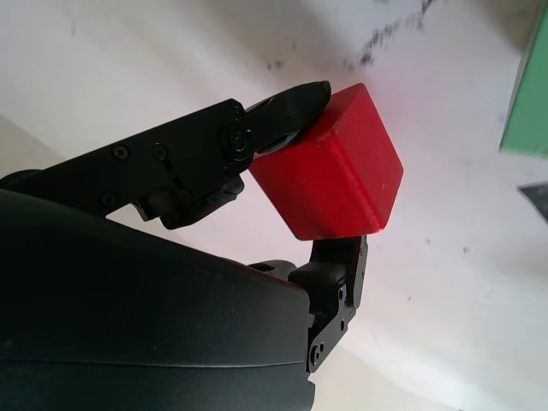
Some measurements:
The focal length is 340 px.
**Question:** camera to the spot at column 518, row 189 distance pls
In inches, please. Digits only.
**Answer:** 6.8

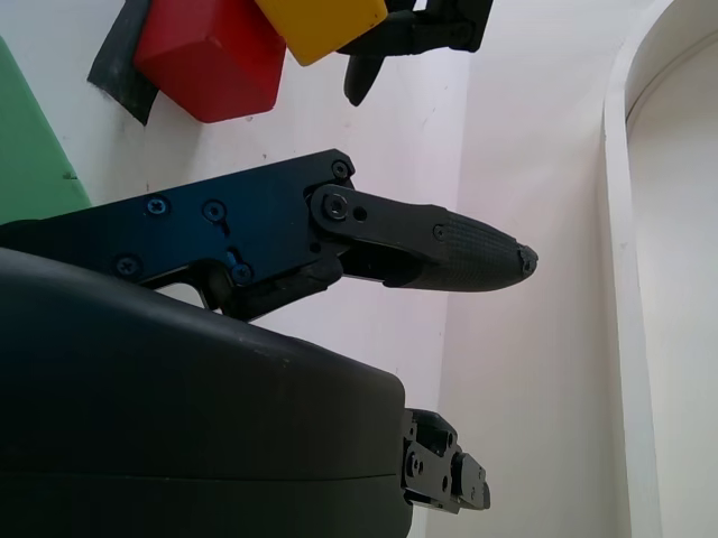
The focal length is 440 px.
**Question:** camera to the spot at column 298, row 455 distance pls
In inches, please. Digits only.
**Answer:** 2.7

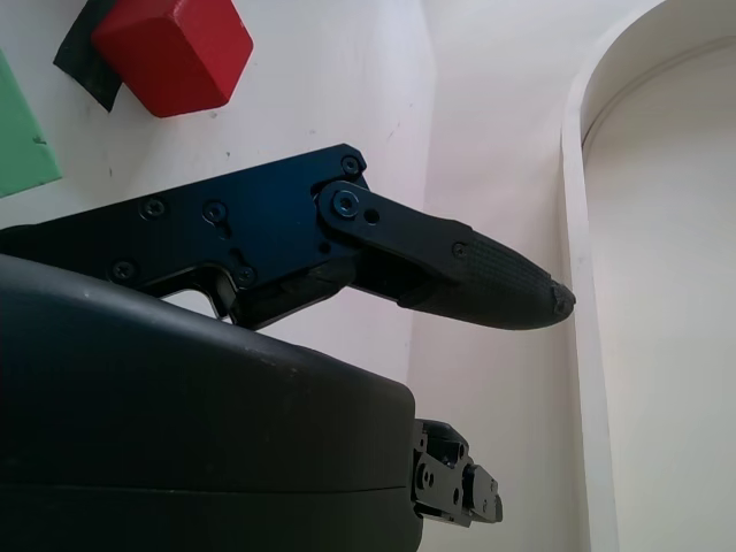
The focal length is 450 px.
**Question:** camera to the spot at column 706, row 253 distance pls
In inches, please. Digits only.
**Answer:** 25.1

